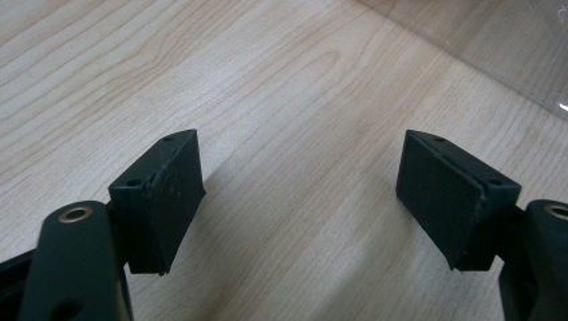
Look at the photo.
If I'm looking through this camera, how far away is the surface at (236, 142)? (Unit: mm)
113 millimetres
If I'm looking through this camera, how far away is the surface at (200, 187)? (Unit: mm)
97 millimetres
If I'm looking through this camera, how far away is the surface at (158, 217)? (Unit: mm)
68 millimetres
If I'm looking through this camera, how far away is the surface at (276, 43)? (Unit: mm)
135 millimetres
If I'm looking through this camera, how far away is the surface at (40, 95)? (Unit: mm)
119 millimetres
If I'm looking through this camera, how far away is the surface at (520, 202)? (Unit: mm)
106 millimetres
